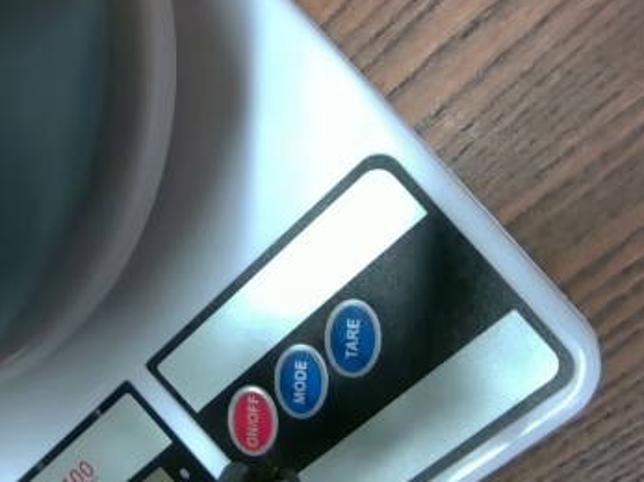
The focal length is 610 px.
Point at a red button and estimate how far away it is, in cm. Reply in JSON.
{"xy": [251, 408], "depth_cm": 12.9}
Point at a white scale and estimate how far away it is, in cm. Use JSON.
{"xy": [329, 334], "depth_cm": 12.2}
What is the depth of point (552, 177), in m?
0.123
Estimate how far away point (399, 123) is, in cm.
11.4
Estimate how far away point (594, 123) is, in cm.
12.0
